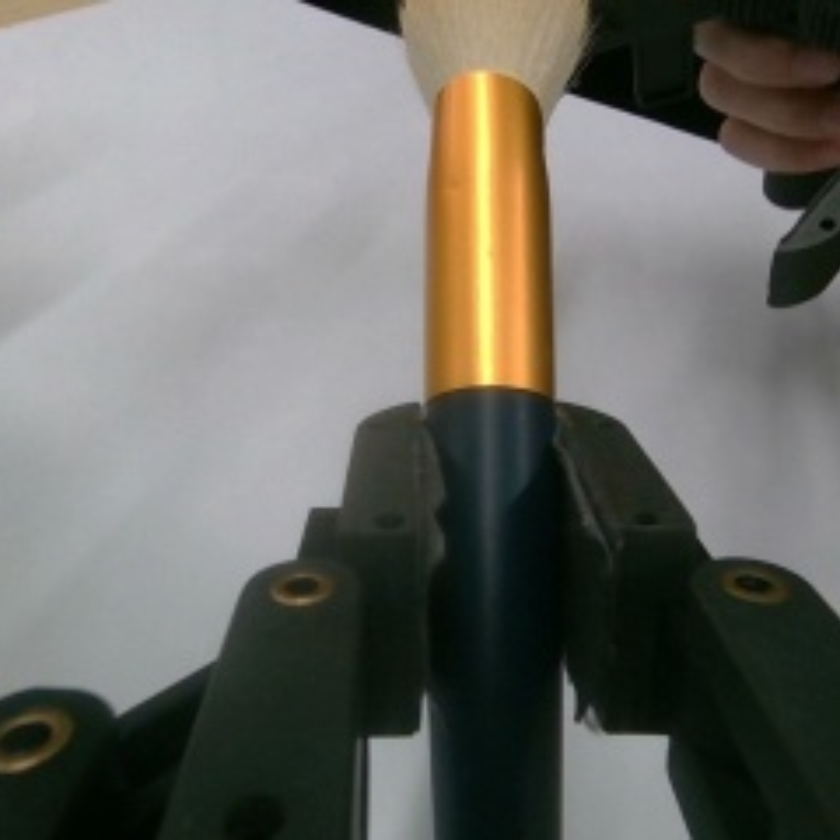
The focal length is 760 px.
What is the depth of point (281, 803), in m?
0.047
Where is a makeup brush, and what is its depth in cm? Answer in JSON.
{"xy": [491, 47], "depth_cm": 9.3}
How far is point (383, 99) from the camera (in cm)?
45.5
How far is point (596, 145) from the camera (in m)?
0.466
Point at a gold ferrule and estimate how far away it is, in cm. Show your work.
Position in the image: (488, 341)
Edge pixels: (428, 234), (547, 234)
Size in pixels = 547 − 428 = 119 px
True size ≈ 1.4 cm
Depth = focal length × true size ÷ size in pixels = 760 × 1.4 ÷ 119 = 8.9 cm
